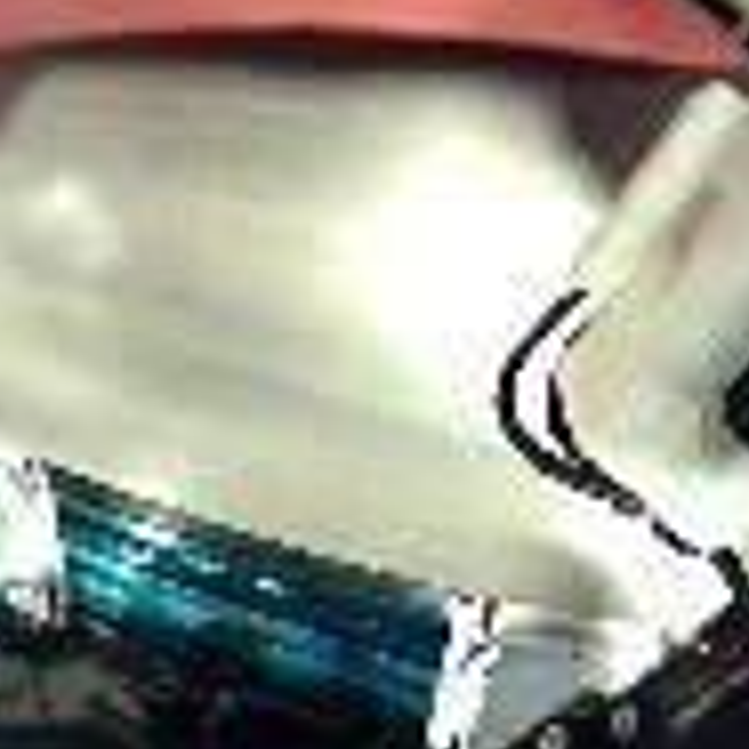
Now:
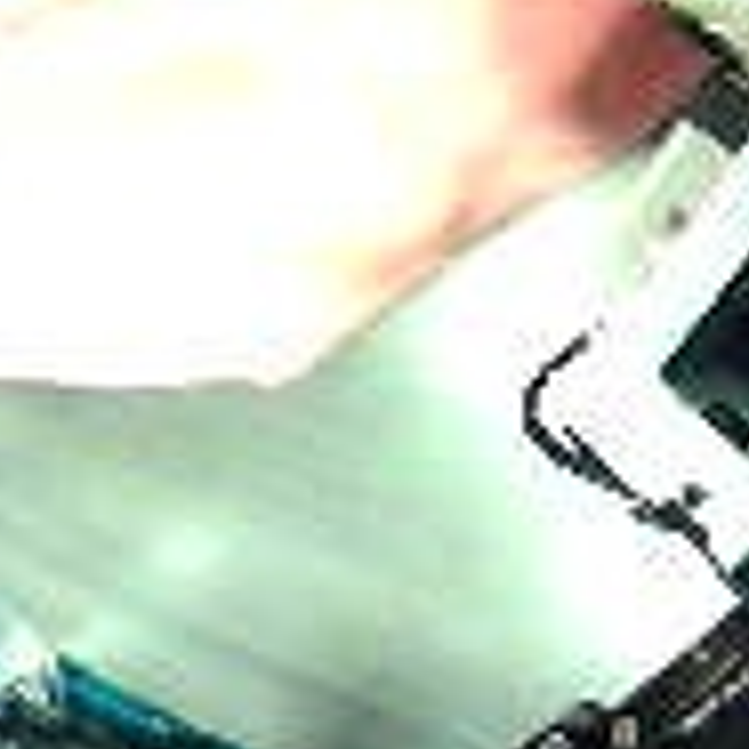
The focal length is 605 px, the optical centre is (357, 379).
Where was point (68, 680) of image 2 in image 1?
[72, 573]
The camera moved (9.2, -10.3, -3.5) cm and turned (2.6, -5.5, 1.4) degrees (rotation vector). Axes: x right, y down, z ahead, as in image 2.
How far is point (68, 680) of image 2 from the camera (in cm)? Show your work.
In image 1: (72, 573)
Lens distortion: too large to triangulate
Depth by eye ≈ 51.5 cm
